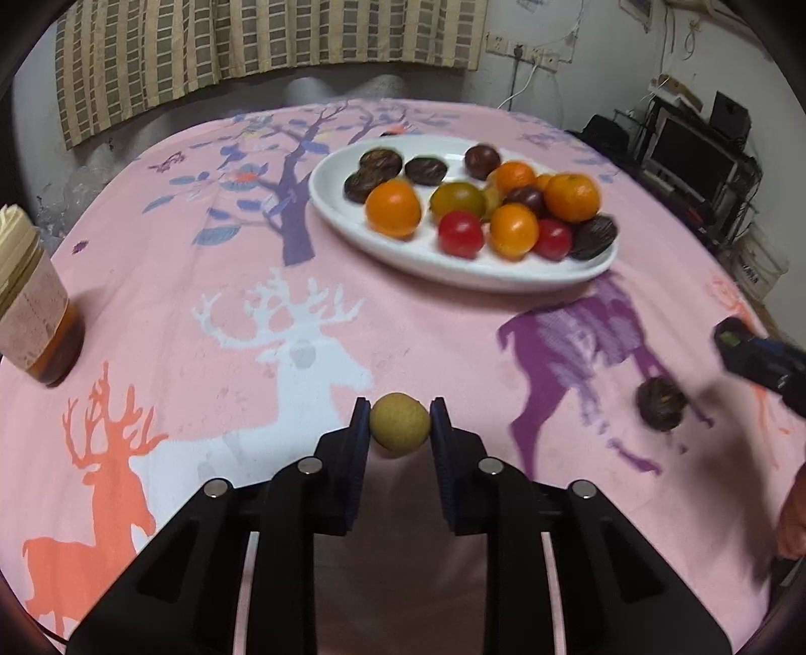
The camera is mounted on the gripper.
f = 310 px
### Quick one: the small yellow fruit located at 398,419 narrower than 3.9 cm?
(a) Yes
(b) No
a

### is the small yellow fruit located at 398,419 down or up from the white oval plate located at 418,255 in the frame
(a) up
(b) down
b

